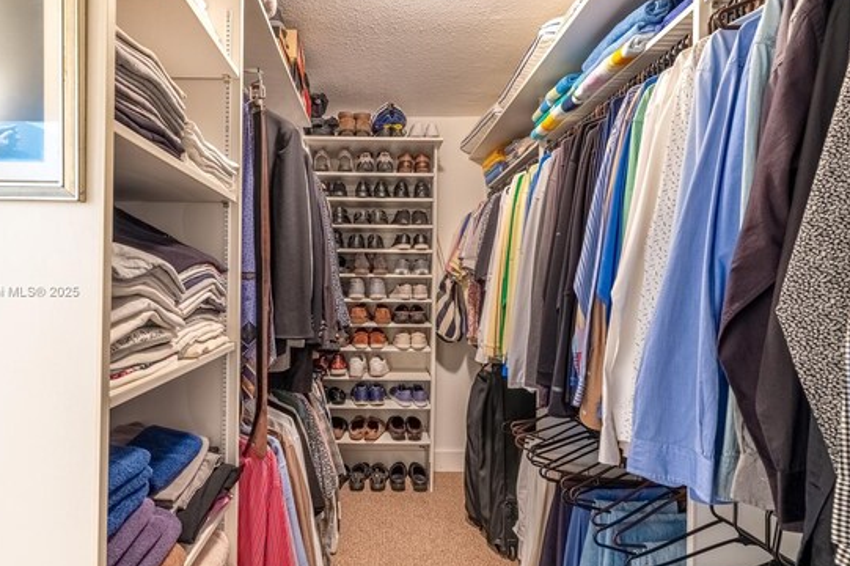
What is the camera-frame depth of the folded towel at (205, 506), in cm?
86.5
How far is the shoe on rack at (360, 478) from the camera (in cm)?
256.4
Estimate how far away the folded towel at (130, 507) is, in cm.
65.9
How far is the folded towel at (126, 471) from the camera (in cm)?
68.6
